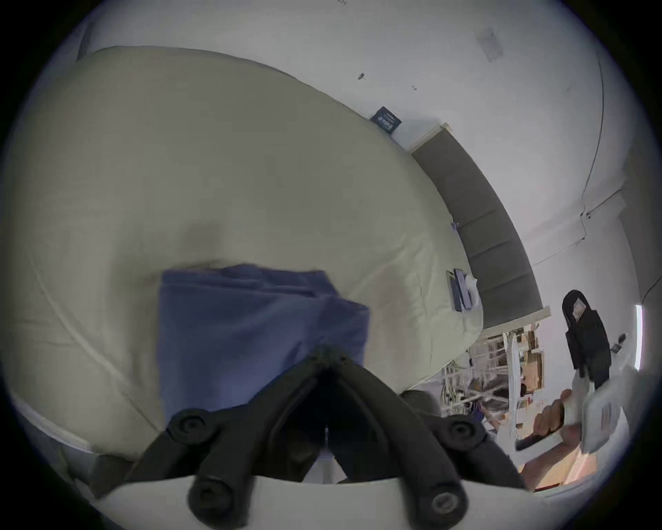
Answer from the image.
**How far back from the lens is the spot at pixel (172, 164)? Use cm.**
It's 18.2 cm away.

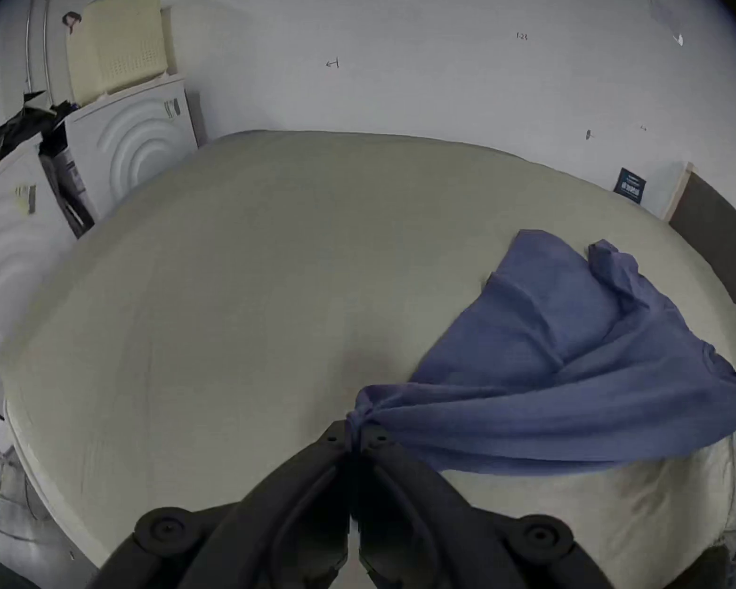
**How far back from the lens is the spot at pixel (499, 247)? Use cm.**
It's 35.0 cm away.

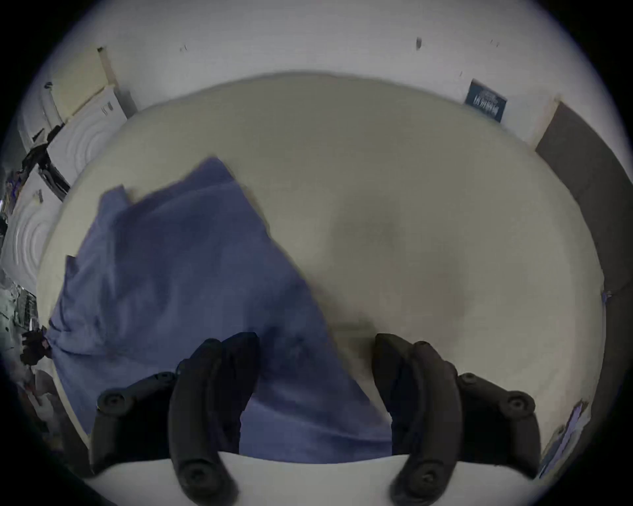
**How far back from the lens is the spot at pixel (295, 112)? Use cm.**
It's 20.6 cm away.

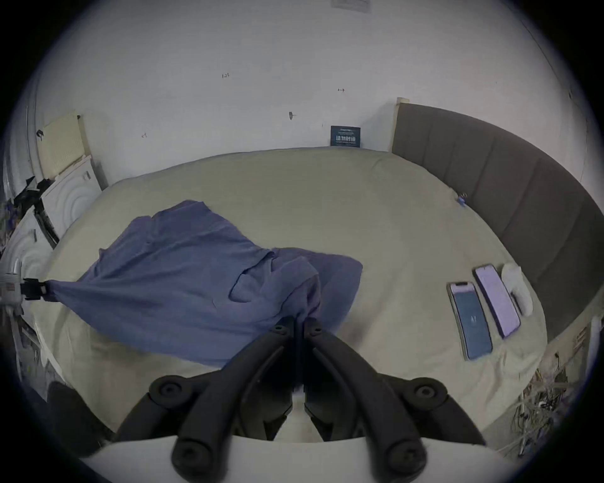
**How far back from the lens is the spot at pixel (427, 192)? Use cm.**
It's 44.3 cm away.

